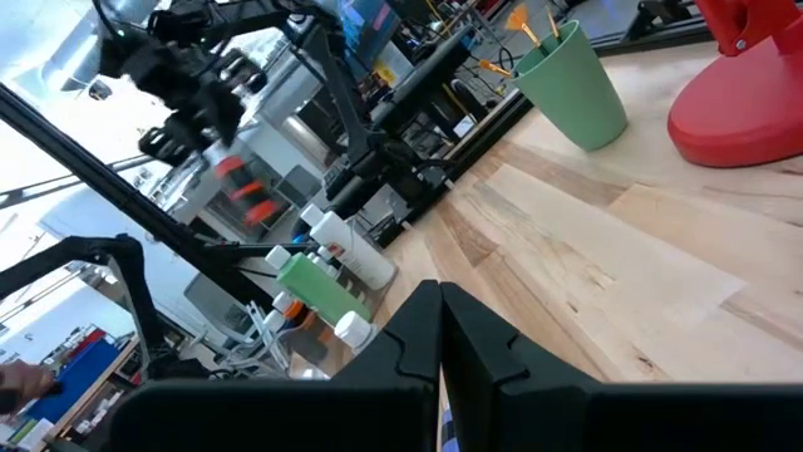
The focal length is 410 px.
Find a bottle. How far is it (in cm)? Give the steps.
Position in the image: (333, 234)
Opposite edges: (305, 209), (388, 282)
Apparent size = sqrt((388 - 305)^2 + (282 - 209)^2) = 111 px
Physical size: about 16.6 cm
Distance from the camera = focal length * physical size / apparent size = 410 * 16.6 / 111 = 61.3 cm
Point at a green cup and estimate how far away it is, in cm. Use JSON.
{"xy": [561, 80], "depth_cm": 41.0}
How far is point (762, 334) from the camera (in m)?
0.212
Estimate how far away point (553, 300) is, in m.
0.343
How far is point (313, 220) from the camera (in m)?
0.606
